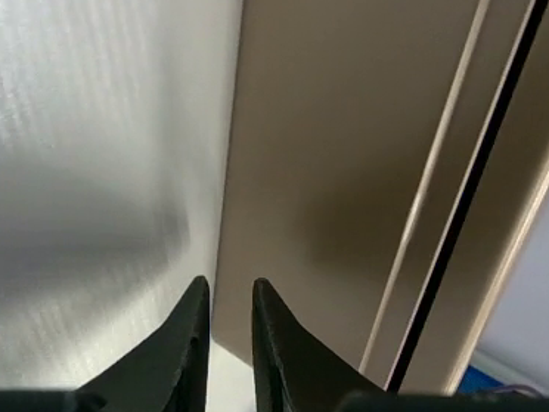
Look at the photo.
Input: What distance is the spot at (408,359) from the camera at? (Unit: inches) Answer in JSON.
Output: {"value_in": 5.9}
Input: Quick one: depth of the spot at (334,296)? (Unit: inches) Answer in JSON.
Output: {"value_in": 5.9}
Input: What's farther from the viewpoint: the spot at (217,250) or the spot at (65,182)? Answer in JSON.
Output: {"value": "spot at (217,250)"}
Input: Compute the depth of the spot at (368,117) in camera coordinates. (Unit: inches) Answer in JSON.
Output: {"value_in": 4.8}
